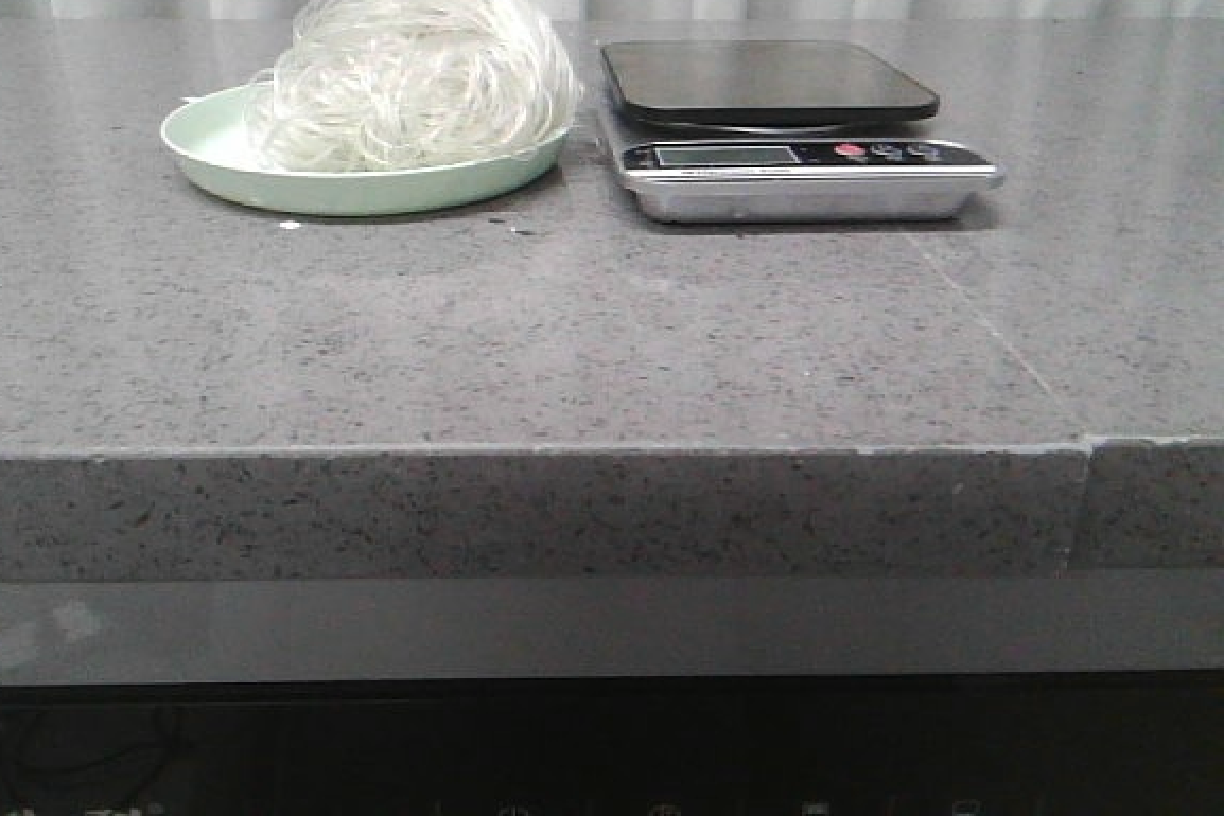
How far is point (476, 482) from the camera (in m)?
0.262
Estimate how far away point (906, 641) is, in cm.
30.7
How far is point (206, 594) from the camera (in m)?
0.297
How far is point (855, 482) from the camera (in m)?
0.263
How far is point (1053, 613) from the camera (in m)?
0.304
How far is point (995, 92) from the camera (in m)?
0.904
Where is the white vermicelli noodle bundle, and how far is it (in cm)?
(438, 62), 41.4 cm
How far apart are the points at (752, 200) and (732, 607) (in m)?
0.152
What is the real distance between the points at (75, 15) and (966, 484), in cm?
81.2
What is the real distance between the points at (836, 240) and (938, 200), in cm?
4.0
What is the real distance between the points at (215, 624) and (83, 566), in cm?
4.5
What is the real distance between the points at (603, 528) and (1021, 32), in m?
0.749
